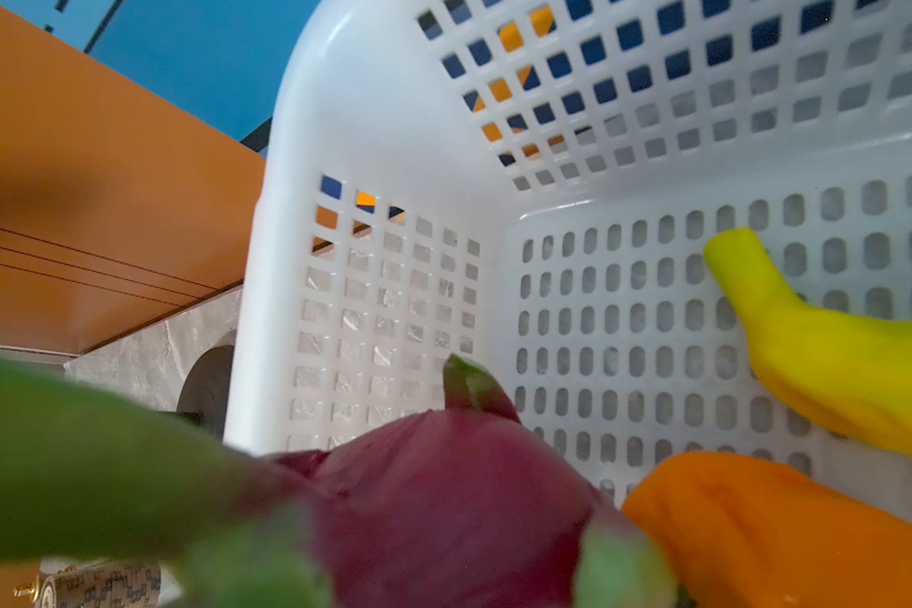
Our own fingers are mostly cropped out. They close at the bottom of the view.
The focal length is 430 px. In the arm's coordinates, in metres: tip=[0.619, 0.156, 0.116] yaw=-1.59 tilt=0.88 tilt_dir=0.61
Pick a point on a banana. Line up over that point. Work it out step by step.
Banana: pixel (882, 379)
Spot straight below the gripper: (579, 531)
Gap right in the image ≈ 0.087 m
Gap up in the image ≈ 0.045 m
Image right, in the arm's axes = (cos(yaw), sin(yaw)) = (cos(-1.59), sin(-1.59)) = (-0.019, -1.000)
Image up, in the arm's axes = (-sin(yaw), cos(yaw)) = (1.000, -0.019)
Move = gap right * image right + gap up * image up = 0.087 * (-0.019, -1.000) + 0.045 * (1.000, -0.019) = (0.043, -0.088) m
Target = tip + move = (0.619, 0.156) + (0.043, -0.088) = (0.662, 0.068) m
Length of the move = sqrt(0.043^2 + (-0.088)^2) = 0.098 m
Lined up to begin with (within 0.02 m)? 0.098 >= 0.02, so no
